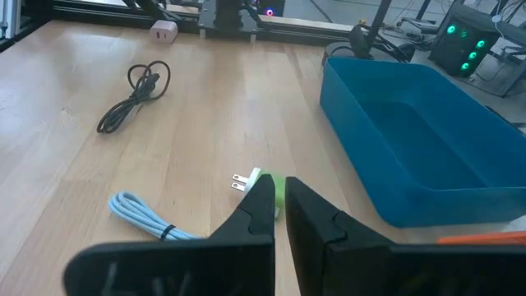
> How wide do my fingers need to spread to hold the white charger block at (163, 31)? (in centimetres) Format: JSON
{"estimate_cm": 5.0}
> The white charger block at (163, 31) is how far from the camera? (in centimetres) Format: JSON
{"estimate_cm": 50.9}
